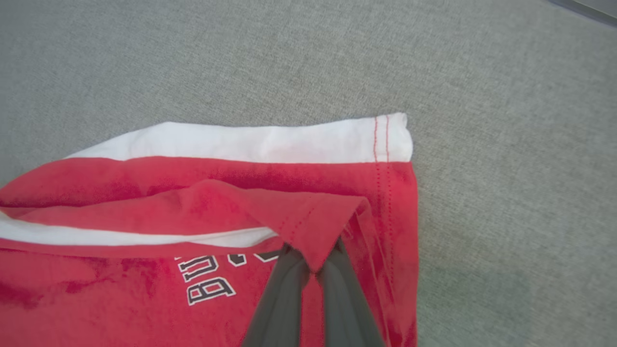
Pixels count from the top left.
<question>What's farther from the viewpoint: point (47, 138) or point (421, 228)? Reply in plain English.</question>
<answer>It's point (47, 138).</answer>
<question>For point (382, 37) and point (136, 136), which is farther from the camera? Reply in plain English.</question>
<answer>Point (136, 136) is more distant.</answer>
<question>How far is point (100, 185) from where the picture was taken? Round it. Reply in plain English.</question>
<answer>Estimated at 15 cm.</answer>
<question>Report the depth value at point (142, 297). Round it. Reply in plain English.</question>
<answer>About 14 cm from the camera.</answer>
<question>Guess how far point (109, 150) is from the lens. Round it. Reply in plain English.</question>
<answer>I'd say 15 cm.</answer>
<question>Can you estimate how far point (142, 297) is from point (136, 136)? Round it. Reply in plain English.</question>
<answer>They're about 10 cm apart.</answer>
